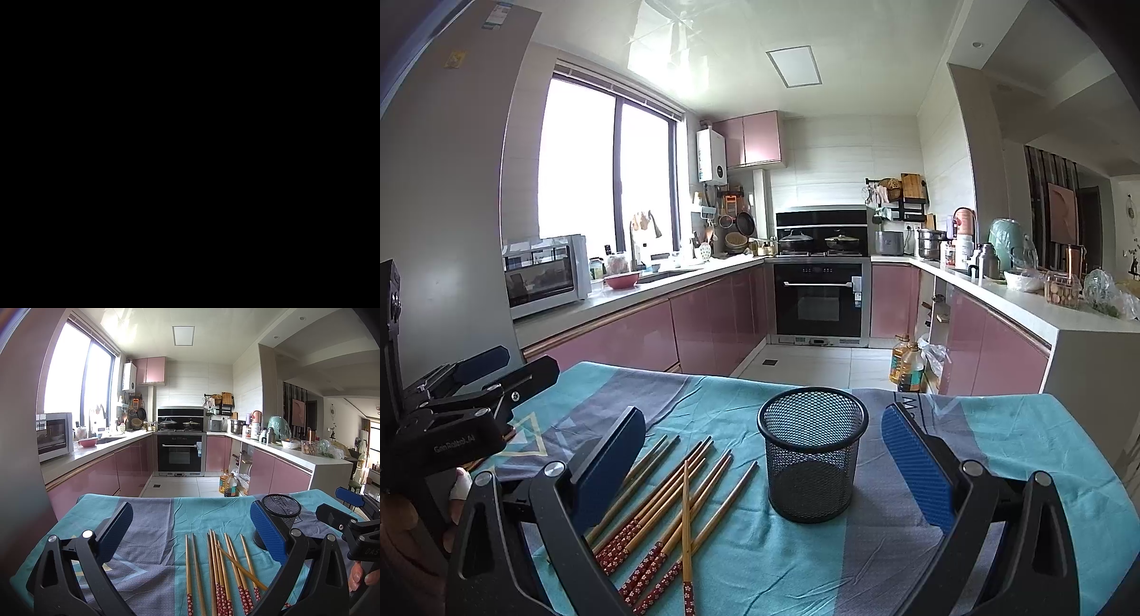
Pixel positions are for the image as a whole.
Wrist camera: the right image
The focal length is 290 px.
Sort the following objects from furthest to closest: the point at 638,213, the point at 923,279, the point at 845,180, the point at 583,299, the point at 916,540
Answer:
the point at 845,180
the point at 923,279
the point at 638,213
the point at 583,299
the point at 916,540

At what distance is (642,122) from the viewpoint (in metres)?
1.70

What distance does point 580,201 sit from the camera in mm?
1338

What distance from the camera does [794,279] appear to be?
2.38 m

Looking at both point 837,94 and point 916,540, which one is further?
point 837,94

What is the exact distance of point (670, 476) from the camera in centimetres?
26.3

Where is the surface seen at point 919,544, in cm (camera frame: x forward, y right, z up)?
(16.0, 12.6, -17.3)

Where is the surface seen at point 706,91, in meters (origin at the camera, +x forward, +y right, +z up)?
(1.745, -0.449, 1.902)

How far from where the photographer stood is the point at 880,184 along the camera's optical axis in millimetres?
2314

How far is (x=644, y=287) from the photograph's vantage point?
1.14 meters

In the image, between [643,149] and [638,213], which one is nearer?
[638,213]

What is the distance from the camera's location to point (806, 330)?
8.193 feet

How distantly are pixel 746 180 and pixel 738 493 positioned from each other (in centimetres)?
297.6

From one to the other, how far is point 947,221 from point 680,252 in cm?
206.4

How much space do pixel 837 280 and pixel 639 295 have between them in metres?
1.67

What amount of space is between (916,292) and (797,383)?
1.14m

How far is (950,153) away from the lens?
1.45 metres
